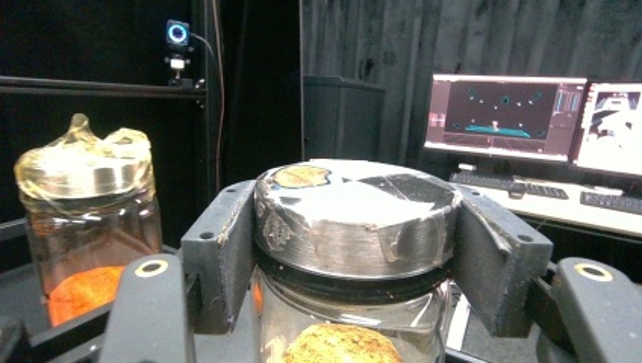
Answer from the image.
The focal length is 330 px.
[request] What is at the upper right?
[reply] It is a computer monitor showing a dark 3D view, with part of another screen beside it.
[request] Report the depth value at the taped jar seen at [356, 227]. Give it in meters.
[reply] Close to 0.07 meters.
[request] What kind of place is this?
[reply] A lab or studio with dark curtains
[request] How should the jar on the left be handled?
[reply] Grip it gently and keep it upright, since it looks like glass and could break.
